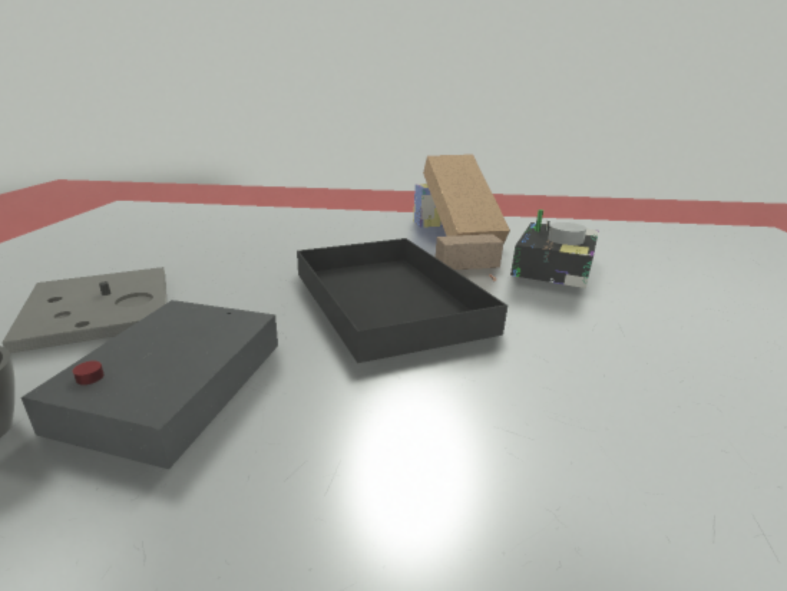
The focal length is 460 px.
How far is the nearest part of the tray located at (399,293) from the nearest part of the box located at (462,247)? 0.03 metres
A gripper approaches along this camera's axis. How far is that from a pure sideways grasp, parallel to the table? 24°
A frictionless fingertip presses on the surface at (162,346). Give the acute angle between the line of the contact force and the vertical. 0°
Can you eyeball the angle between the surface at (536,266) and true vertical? 0°
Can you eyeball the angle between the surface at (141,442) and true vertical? 0°
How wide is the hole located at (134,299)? 0.04 metres
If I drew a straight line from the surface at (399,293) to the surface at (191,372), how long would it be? 0.30 metres
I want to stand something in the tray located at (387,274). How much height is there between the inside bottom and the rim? 0.03 metres
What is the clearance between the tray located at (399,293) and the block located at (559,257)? 0.11 metres
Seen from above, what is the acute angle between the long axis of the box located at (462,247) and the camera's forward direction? 77°
